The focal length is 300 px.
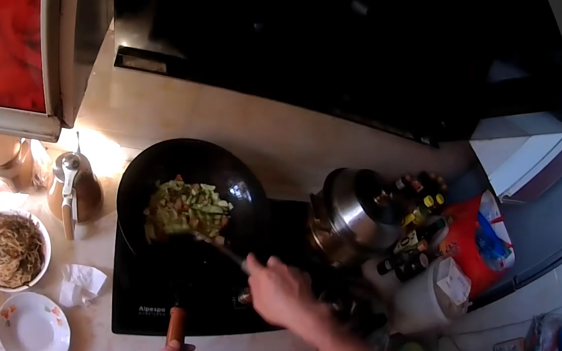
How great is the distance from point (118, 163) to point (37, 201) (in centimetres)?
24.5

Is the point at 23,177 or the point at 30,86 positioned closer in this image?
the point at 30,86

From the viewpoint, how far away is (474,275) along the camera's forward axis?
2.456 ft

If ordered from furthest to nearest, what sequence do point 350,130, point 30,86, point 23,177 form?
1. point 350,130
2. point 23,177
3. point 30,86

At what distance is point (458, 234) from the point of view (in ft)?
2.61

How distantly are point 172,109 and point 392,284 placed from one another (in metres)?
0.82

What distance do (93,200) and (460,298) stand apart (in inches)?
38.44

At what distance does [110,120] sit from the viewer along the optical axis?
0.63 meters

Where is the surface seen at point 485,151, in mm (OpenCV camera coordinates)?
(516, -46, 627)

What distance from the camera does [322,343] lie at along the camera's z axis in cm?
35.1

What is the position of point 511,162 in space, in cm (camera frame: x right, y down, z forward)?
(55.1, -1.7, 56.4)

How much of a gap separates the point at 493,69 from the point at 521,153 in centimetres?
23.0

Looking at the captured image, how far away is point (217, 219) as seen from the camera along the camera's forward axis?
681mm

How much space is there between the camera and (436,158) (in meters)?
1.00

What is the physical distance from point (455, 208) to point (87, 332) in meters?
1.09

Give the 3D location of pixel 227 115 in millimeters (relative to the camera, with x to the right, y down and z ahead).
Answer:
(-125, -140, 697)

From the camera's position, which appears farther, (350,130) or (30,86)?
(350,130)

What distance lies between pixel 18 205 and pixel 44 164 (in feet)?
0.47

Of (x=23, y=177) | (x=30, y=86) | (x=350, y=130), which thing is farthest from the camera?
(x=350, y=130)

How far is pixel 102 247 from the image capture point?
59.6 centimetres

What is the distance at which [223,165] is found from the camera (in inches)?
25.08

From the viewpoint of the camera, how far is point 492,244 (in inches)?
29.95
